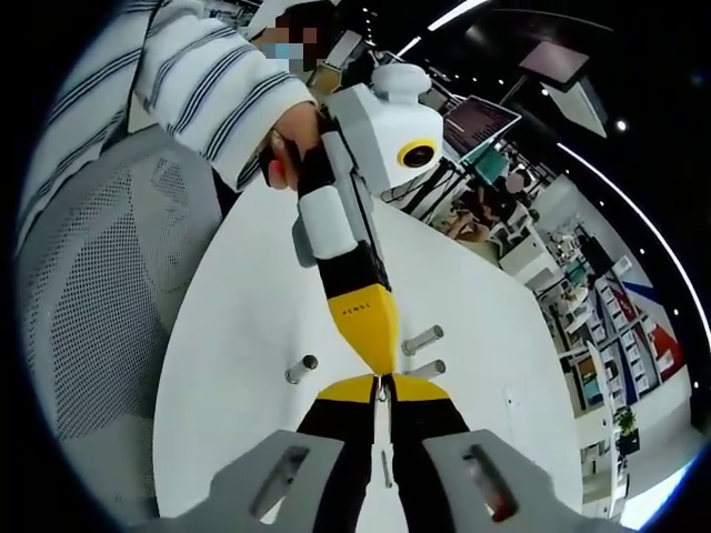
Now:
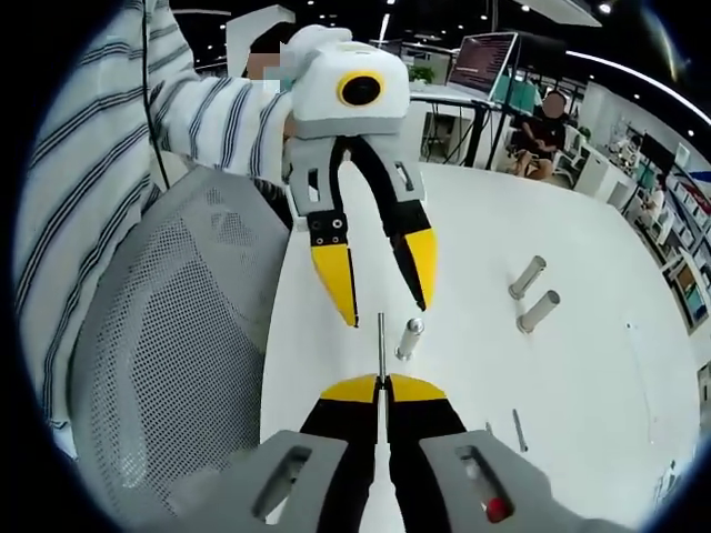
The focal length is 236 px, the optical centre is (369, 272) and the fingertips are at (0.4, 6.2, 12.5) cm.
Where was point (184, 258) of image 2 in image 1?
[119, 213]
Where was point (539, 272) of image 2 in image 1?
[434, 340]
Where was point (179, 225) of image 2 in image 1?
[125, 179]
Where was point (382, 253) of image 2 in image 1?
[309, 282]
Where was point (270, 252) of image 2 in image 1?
[199, 232]
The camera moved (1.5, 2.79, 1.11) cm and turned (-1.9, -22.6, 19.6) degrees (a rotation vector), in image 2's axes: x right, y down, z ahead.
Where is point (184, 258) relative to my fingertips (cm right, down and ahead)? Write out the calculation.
Match in image 1: (119, 213)
Lens distortion: too large to triangulate
Depth ≈ 18.8 cm
Right of the camera ≈ -19.1 cm
Down from the camera ≈ -1.5 cm
Offset = (right, down, depth) - fingertips = (-19.1, -1.5, 18.8) - (0.4, 6.2, 12.5) = (-19.5, -7.7, 6.3) cm
Between the fingers? no
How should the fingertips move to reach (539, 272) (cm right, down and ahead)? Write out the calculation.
Match in image 1: (434, 340)
Lens distortion: too large to triangulate
Depth ≈ 22.8 cm
Right of the camera ≈ 20.1 cm
Down from the camera ≈ 0.0 cm
Offset = (right, down, depth) - fingertips = (20.1, 0.0, 22.8) - (0.4, 6.2, 12.5) = (19.7, -6.2, 10.3) cm
Between the fingers? no
